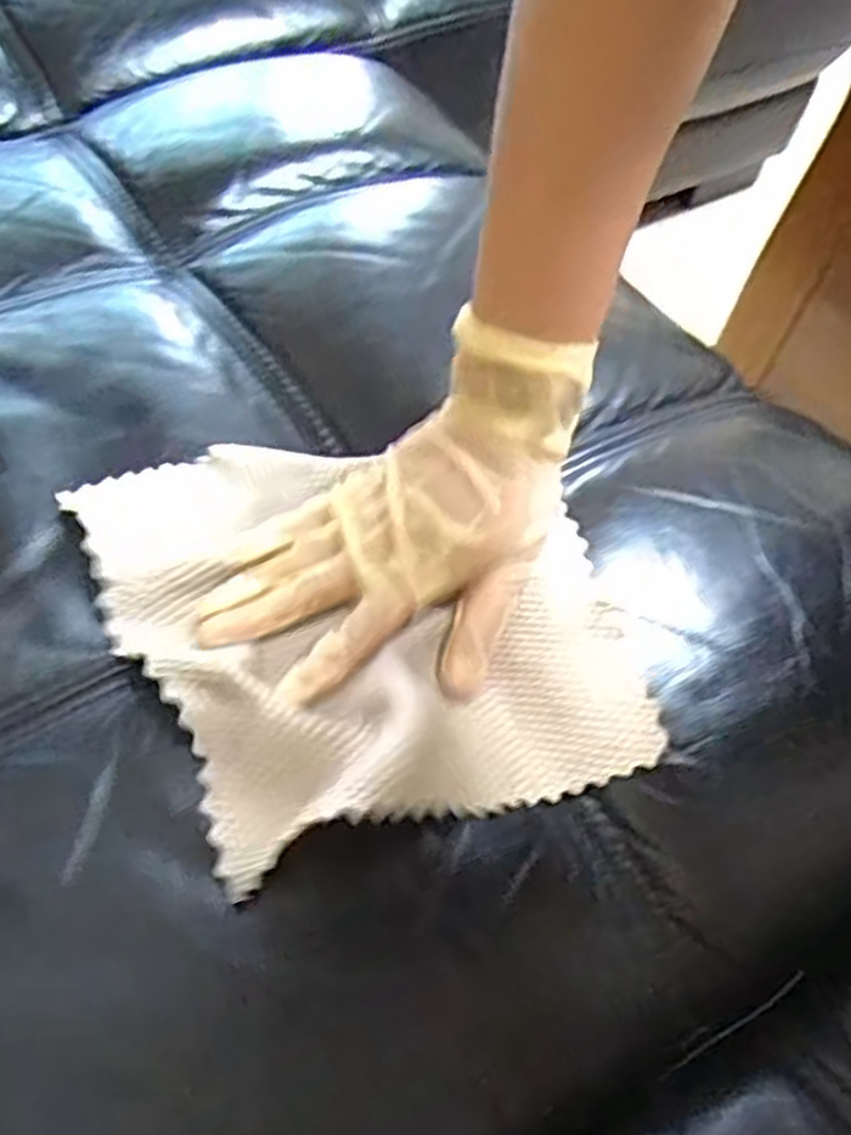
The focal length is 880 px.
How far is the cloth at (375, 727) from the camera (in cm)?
39.5
